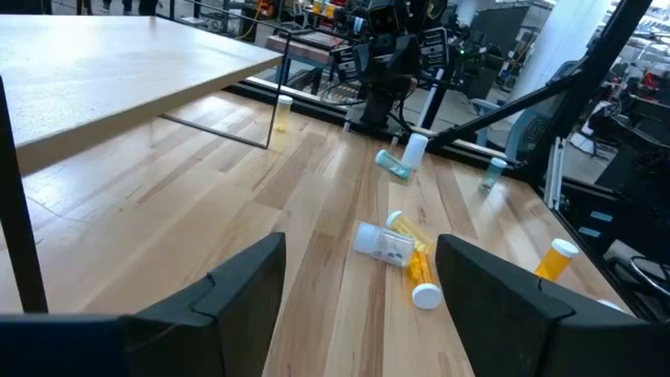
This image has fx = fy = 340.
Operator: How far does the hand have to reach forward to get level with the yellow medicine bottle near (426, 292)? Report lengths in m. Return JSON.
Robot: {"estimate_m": 0.172}
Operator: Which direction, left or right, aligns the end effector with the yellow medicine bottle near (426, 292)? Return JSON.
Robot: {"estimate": "right"}
